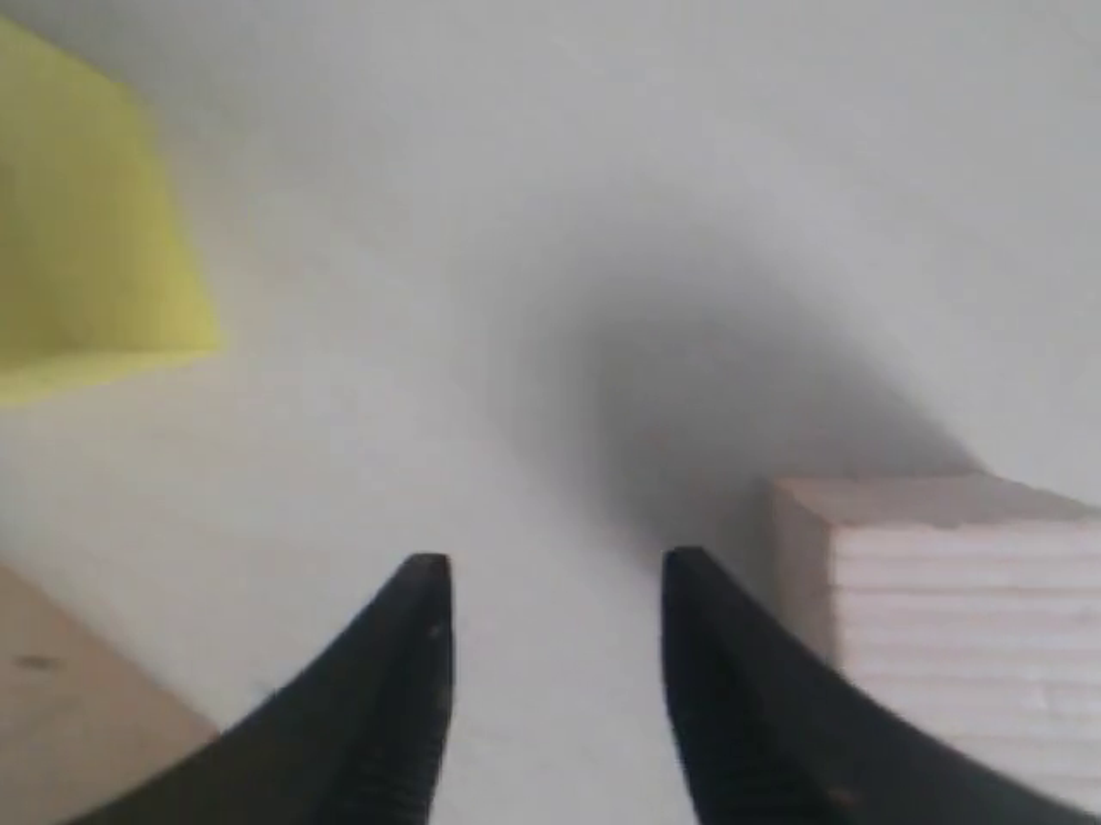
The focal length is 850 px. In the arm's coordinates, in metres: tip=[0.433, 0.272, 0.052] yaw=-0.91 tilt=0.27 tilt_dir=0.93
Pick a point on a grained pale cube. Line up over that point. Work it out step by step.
Grained pale cube: at (947, 592)
Going straight down, the gripper lands at: (573, 494)
Offset right in the picture ~ 0.065 m
Offset up in the picture ~ -0.003 m
Picture right, in the arm's axes = (cos(yaw), sin(yaw)) = (cos(-0.91), sin(-0.91)) = (0.614, -0.790)
Picture up, in the arm's axes = (-sin(yaw), cos(yaw)) = (0.790, 0.614)
Move = offset right * picture right + offset up * picture up = 0.065 * (0.614, -0.790) + (-0.003) * (0.790, 0.614) = (0.038, -0.053) m
New position = tip + move = (0.433, 0.272) + (0.038, -0.053) = (0.471, 0.219) m
Length of the move = sqrt(0.038**2 + (-0.053)**2) = 0.065 m
Already lined up (within 0.02 m)? 0.065 >= 0.02, so no
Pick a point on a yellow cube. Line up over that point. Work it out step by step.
Yellow cube: at (100, 291)
Going straight down, the gripper lands at: (573, 494)
Offset right in the picture ~ -0.084 m
Offset up in the picture ~ 0.045 m
Picture right, in the arm's axes = (cos(yaw), sin(yaw)) = (cos(-0.91), sin(-0.91)) = (0.614, -0.790)
Picture up, in the arm's axes = (-sin(yaw), cos(yaw)) = (0.790, 0.614)
Move = offset right * picture right + offset up * picture up = -0.084 * (0.614, -0.790) + 0.045 * (0.790, 0.614) = (-0.016, 0.094) m
New position = tip + move = (0.433, 0.272) + (-0.016, 0.094) = (0.417, 0.366) m
Length of the move = sqrt((-0.016)**2 + 0.094**2) = 0.095 m
Already lined up (within 0.02 m)? 0.095 >= 0.02, so no
